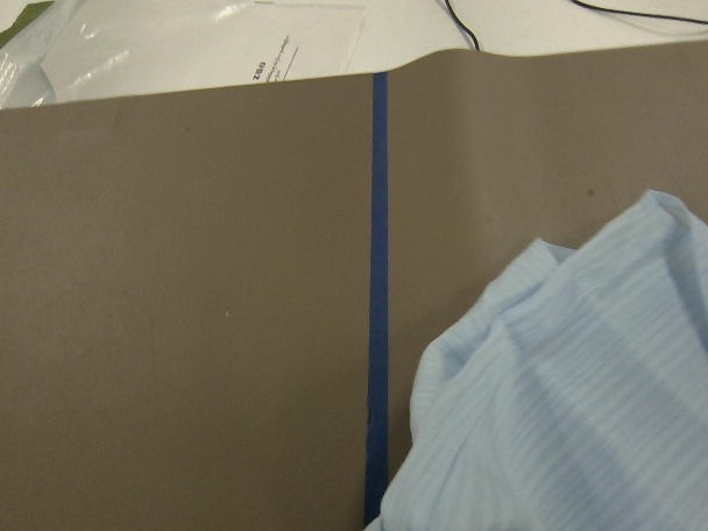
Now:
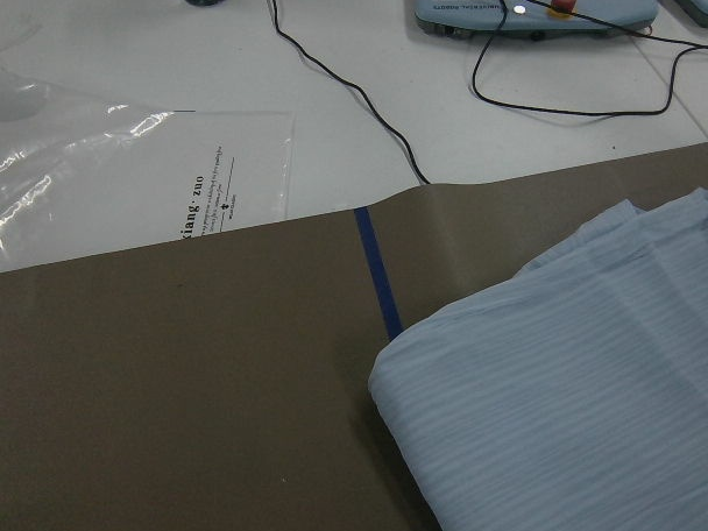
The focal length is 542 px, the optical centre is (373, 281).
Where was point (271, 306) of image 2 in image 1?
[266, 155]
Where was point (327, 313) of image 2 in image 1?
[317, 167]
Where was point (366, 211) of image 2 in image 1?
[385, 76]
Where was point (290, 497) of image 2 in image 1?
[231, 324]
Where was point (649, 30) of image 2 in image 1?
out of view
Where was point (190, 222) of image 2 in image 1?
hidden
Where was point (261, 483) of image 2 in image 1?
[208, 307]
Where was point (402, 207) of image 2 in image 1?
[424, 74]
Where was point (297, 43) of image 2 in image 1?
out of view
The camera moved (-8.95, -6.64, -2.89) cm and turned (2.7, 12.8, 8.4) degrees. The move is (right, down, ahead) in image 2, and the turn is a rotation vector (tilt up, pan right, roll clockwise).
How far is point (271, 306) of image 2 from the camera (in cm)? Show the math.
Same point in image 1: (266, 155)
Lens distortion: small
Corrected for the turn = (266, 155) rotated by (-2.7, -12.8, -8.4) degrees = (117, 200)
Parallax in x = 117 - 271 = -154 px
Pixels from centre = 117 - 373 = -256 px
Depth = (focal length * move right - pixels from centre * move ahead) / parallax = (542 * (-8.95) - (-256) * (-2.89)) / (-154) = (-4850.9 - 739.84) / (-154) = -5590.74 / (-154) = 36.3 cm
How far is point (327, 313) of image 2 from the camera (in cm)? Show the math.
Same point in image 1: (317, 167)
Lens distortion: small
Corrected for the turn = (317, 167) rotated by (-2.7, -12.8, -8.4) degrees = (176, 207)
Parallax in x = 176 - 327 = -151 px
Pixels from centre = 176 - 373 = -197 px
Depth = (focal length * move right - pixels from centre * move ahead) / parallax = (542 * (-8.95) - (-197) * (-2.89)) / (-151) = (-4850.9 - 569.33) / (-151) = -5420.23 / (-151) = 35.9 cm
